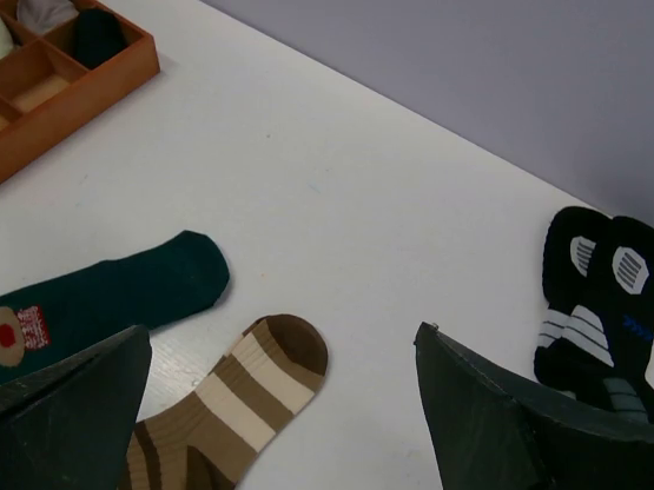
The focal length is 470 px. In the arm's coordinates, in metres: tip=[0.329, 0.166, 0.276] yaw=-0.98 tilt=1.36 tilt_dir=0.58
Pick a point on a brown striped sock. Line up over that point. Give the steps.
Brown striped sock: at (191, 452)
Going straight down, the gripper lands at: (271, 452)
Error right in the picture ≈ -0.065 m
Error up in the picture ≈ -0.003 m
Picture right, in the arm's axes = (cos(yaw), sin(yaw)) = (cos(-0.98), sin(-0.98)) = (0.557, -0.830)
Picture up, in the arm's axes = (-sin(yaw), cos(yaw)) = (0.830, 0.557)
Move = error right · picture right + error up · picture up = -0.065 · (0.557, -0.830) + (-0.003) · (0.830, 0.557) = (-0.039, 0.052) m
New position = tip + move = (0.329, 0.166) + (-0.039, 0.052) = (0.290, 0.218) m
Distance to move = √((-0.039)² + 0.052²) = 0.065 m
Lined up to begin with (within 0.02 m)? 0.065 ≥ 0.02, so no
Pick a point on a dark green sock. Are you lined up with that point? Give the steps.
Dark green sock: at (11, 336)
Going straight down, the gripper lands at: (271, 452)
Error right in the picture ≈ -0.229 m
Error up in the picture ≈ 0.087 m
Picture right, in the arm's axes = (cos(yaw), sin(yaw)) = (cos(-0.98), sin(-0.98)) = (0.557, -0.830)
Picture up, in the arm's axes = (-sin(yaw), cos(yaw)) = (0.830, 0.557)
Move = error right · picture right + error up · picture up = -0.229 · (0.557, -0.830) + 0.087 · (0.830, 0.557) = (-0.055, 0.239) m
New position = tip + move = (0.329, 0.166) + (-0.055, 0.239) = (0.274, 0.405) m
Distance to move = √((-0.055)² + 0.239²) = 0.245 m
Lined up (within 0.02 m)? 0.245 ≥ 0.02, so no
